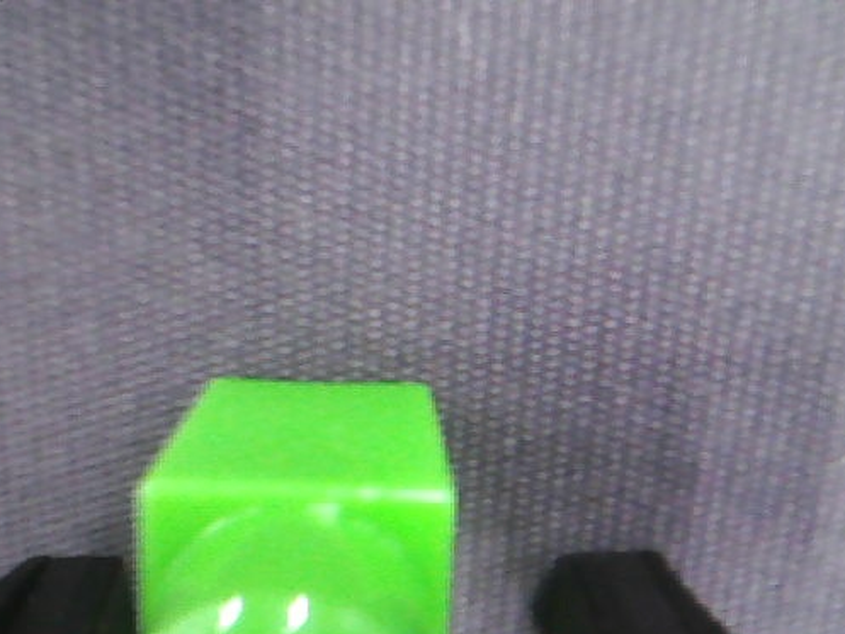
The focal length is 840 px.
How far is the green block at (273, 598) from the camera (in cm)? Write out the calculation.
Actual span ≈ 3.2 cm
Edge pixels: (137, 589), (449, 610)
Span in the image = √((449 − 137)² + (610 − 589)²) = 313 px
Distance = focal length × actual span ÷ span in the image = 840 × 3.2 ÷ 313 = 8.6 cm
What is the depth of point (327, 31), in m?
0.102
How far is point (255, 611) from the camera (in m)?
0.073
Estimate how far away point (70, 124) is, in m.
0.106
